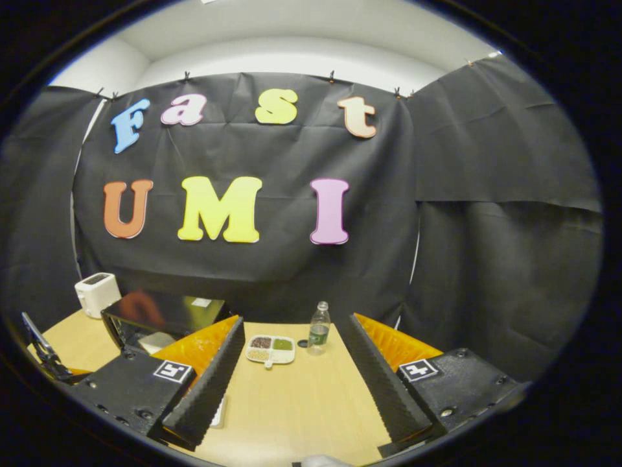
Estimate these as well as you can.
Depth reading at the spot at pixel (270, 95) in m? Format: JSON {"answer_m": 0.754}
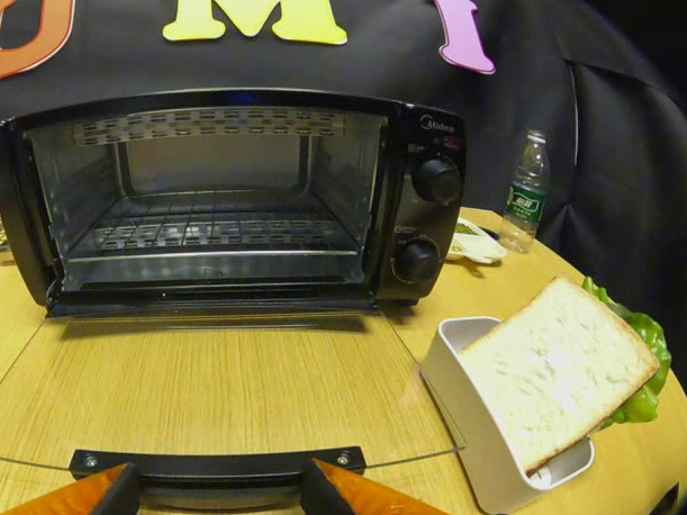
Depth reading at the spot at pixel (250, 476) in m? Format: JSON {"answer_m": 0.118}
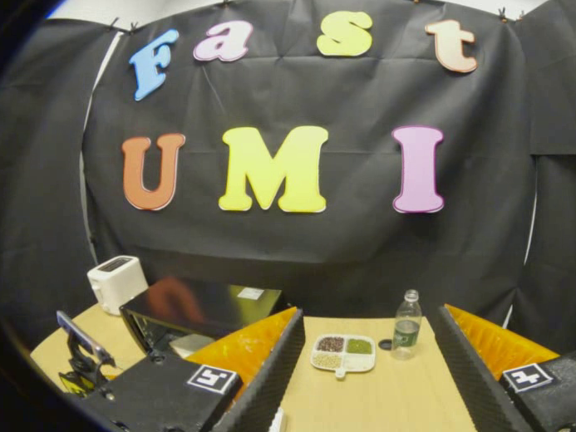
Depth reading at the spot at pixel (442, 116) in m? Format: JSON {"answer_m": 0.633}
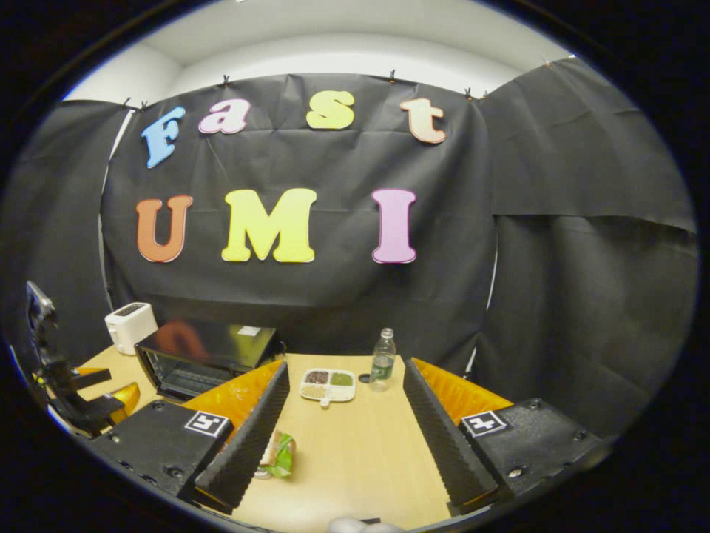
Depth reading at the spot at pixel (277, 174) in m? Format: JSON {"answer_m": 0.745}
